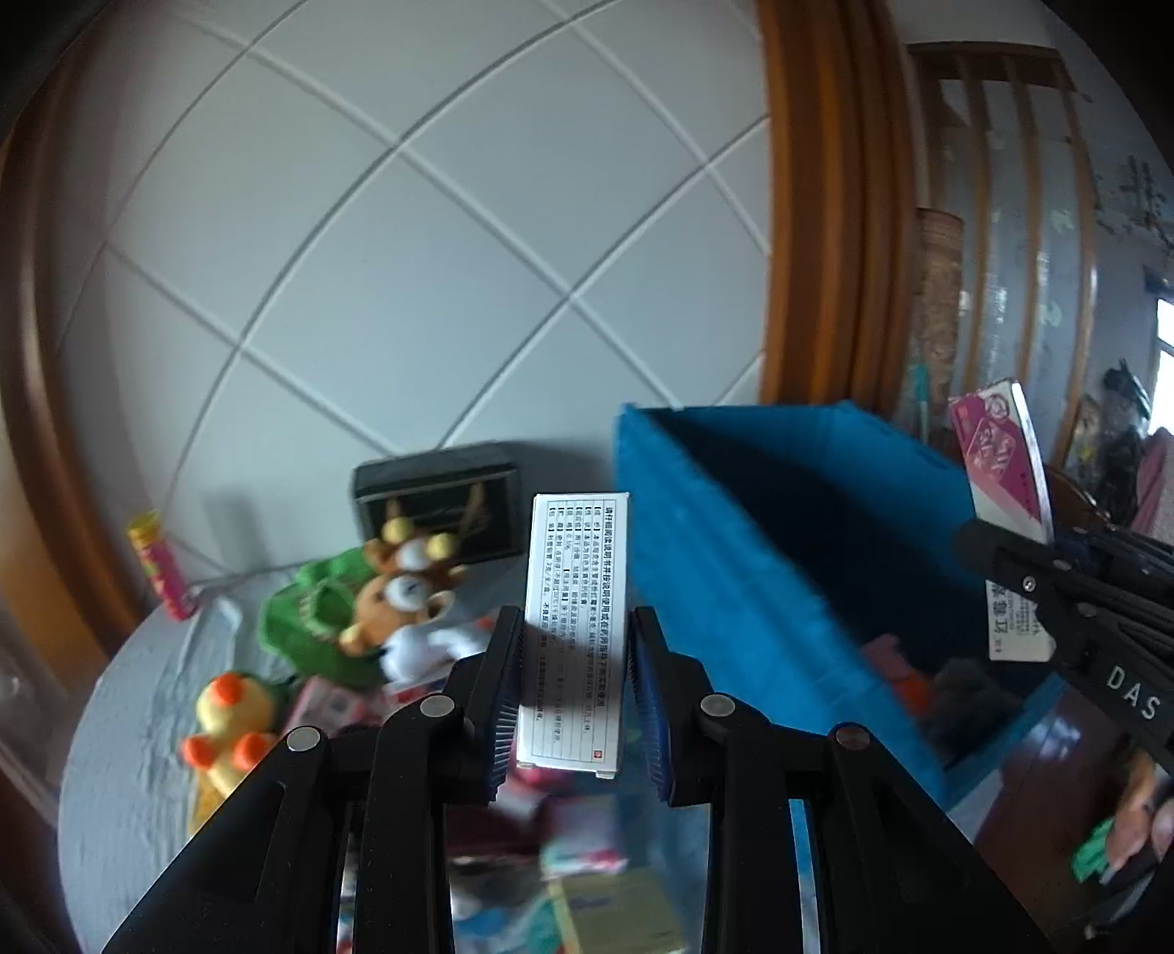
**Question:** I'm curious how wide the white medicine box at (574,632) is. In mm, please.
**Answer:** The white medicine box at (574,632): about 25 millimetres.

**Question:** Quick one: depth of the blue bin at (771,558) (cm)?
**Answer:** The blue bin at (771,558) sits about 29.1 centimetres away.

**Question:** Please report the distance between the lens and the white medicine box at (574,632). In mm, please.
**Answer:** Roughly 108 millimetres from the viewpoint.

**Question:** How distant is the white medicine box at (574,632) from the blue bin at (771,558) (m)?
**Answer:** That's roughly 0.226 metres.

